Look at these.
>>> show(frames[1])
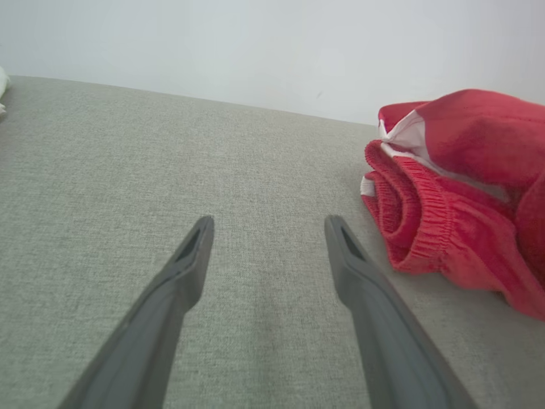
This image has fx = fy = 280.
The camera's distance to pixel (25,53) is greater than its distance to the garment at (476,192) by 28.3cm.
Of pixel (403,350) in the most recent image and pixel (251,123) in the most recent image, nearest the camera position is pixel (403,350) in the most recent image.
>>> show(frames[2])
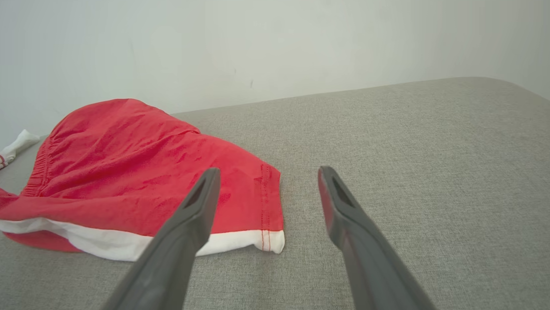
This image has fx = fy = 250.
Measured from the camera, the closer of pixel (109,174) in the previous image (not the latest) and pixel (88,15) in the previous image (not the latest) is pixel (109,174) in the previous image (not the latest).
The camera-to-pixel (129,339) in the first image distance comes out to 6.0cm.
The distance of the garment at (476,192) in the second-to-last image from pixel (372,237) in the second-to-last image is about 7.7cm.
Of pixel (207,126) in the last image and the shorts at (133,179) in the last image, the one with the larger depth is pixel (207,126) in the last image.
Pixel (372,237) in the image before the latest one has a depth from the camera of 22.5cm.
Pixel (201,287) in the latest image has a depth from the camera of 17.8cm.
